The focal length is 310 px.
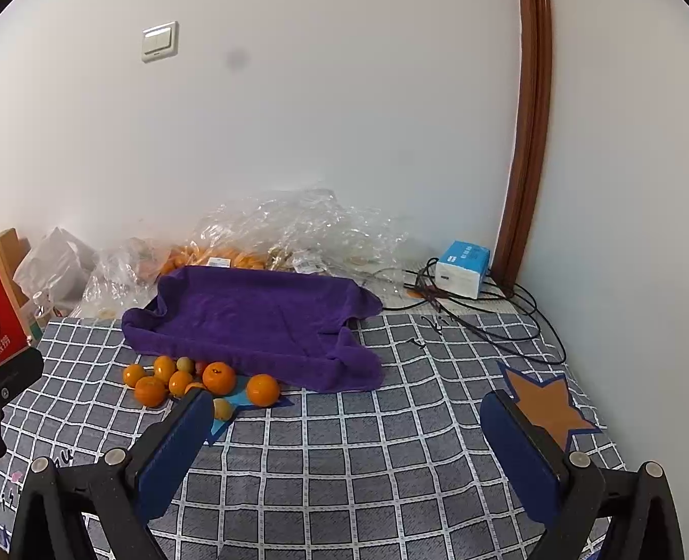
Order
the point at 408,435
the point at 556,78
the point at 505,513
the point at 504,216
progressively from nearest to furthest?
the point at 505,513
the point at 408,435
the point at 556,78
the point at 504,216

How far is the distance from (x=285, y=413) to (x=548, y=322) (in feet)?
1.77

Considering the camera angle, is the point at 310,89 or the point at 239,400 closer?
the point at 239,400

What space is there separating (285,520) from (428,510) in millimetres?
135

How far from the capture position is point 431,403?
0.34 meters

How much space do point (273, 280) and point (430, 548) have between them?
0.47 meters

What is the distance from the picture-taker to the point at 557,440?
28.2 centimetres

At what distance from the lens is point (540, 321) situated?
547 mm

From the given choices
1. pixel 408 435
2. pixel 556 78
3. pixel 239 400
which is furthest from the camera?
pixel 556 78

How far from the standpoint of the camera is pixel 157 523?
192 millimetres

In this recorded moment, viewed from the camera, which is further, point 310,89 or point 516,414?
point 310,89

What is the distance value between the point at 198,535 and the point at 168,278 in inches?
16.86

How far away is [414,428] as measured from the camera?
0.32 m

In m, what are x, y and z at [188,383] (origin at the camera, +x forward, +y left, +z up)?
(0.337, 0.193, -0.125)

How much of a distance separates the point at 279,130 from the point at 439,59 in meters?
0.36

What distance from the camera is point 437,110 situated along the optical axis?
56.5 centimetres

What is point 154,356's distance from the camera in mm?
391

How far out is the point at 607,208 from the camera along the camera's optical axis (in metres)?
0.38

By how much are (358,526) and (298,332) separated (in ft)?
0.95

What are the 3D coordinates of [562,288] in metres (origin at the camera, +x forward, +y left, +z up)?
(0.507, -0.427, -0.009)

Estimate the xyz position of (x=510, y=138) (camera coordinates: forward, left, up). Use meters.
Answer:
(0.589, -0.373, 0.329)

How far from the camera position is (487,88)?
535mm

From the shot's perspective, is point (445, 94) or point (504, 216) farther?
point (504, 216)
